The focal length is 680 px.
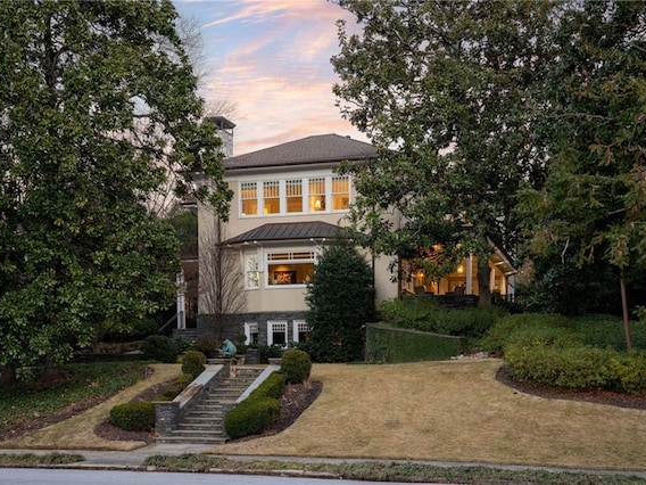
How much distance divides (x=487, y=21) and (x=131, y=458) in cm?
1884

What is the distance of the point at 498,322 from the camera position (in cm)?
2348

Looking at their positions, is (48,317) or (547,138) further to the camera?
(547,138)

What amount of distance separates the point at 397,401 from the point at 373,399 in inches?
27.9

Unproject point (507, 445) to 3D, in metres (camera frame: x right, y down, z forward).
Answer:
(3.92, 4.31, 14.50)

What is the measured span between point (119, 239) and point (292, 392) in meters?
6.65

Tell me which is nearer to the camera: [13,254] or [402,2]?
[13,254]

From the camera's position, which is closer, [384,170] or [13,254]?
[13,254]

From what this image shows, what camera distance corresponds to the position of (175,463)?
14115 millimetres

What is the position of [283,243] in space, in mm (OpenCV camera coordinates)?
(-1852, 27, 32036)

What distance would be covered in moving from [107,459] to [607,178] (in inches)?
533

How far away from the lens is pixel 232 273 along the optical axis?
33.0 metres

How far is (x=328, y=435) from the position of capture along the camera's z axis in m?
16.1

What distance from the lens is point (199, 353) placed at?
21593 mm

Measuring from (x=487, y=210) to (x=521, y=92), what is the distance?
4.31 metres

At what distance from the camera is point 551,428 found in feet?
49.9

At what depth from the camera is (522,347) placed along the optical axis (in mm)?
18861

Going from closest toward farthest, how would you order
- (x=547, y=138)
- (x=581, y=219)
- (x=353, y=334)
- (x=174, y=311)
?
(x=581, y=219)
(x=547, y=138)
(x=353, y=334)
(x=174, y=311)

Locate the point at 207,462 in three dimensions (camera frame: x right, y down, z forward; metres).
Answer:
(-2.41, 4.59, 14.13)

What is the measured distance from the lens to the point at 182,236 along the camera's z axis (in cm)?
3756

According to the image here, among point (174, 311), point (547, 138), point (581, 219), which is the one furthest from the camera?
point (174, 311)

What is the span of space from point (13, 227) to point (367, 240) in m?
12.7

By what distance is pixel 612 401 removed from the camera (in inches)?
648
